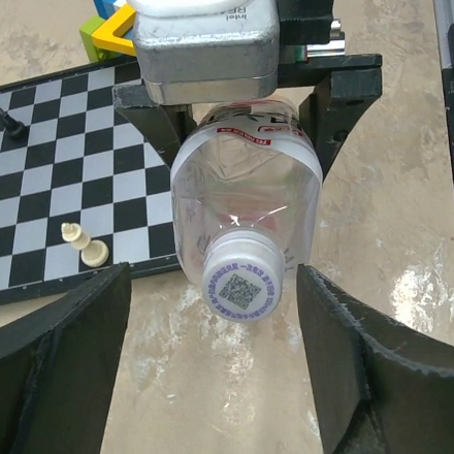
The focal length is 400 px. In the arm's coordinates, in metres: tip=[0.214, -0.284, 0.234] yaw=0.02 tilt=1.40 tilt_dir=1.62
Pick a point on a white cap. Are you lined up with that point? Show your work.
White cap: pixel (245, 262)
Spot straight below the gripper: (212, 276)
Gap right in the picture ≈ 0.013 m
Gap up in the picture ≈ 0.000 m
Picture right, in the arm's axes = (cos(yaw), sin(yaw)) = (cos(0.02), sin(0.02)) = (1.000, 0.020)
Picture up, in the arm's axes = (-sin(yaw), cos(yaw)) = (-0.020, 1.000)
Move = gap right * picture right + gap up * picture up = 0.013 * (1.000, 0.020) + 0.000 * (-0.020, 1.000) = (0.013, 0.000) m
Target = tip + move = (0.214, -0.284) + (0.013, 0.000) = (0.227, -0.284) m
Length of the move = sqrt(0.013^2 + 0.000^2) = 0.013 m
Lined up (within 0.02 m)? 0.013 < 0.02, so yes
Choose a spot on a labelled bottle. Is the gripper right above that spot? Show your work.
Labelled bottle: pixel (247, 170)
Spot straight below the gripper: (212, 276)
Gap right in the picture ≈ 0.012 m
Gap up in the picture ≈ 0.052 m
Picture right, in the arm's axes = (cos(yaw), sin(yaw)) = (cos(0.02), sin(0.02)) = (1.000, 0.020)
Picture up, in the arm's axes = (-sin(yaw), cos(yaw)) = (-0.020, 1.000)
Move = gap right * picture right + gap up * picture up = 0.012 * (1.000, 0.020) + 0.052 * (-0.020, 1.000) = (0.011, 0.052) m
Target = tip + move = (0.214, -0.284) + (0.011, 0.052) = (0.225, -0.232) m
Length of the move = sqrt(0.011^2 + 0.052^2) = 0.053 m
Lined up (within 0.02 m)? 0.053 >= 0.02, so no
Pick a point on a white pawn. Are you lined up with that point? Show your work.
White pawn: pixel (94, 250)
Spot straight below the gripper: (212, 276)
Gap right in the picture ≈ -0.156 m
Gap up in the picture ≈ 0.107 m
Picture right, in the arm's axes = (cos(yaw), sin(yaw)) = (cos(0.02), sin(0.02)) = (1.000, 0.020)
Picture up, in the arm's axes = (-sin(yaw), cos(yaw)) = (-0.020, 1.000)
Move = gap right * picture right + gap up * picture up = -0.156 * (1.000, 0.020) + 0.107 * (-0.020, 1.000) = (-0.158, 0.104) m
Target = tip + move = (0.214, -0.284) + (-0.158, 0.104) = (0.056, -0.180) m
Length of the move = sqrt((-0.158)^2 + 0.104^2) = 0.189 m
Lined up (within 0.02 m)? 0.189 >= 0.02, so no
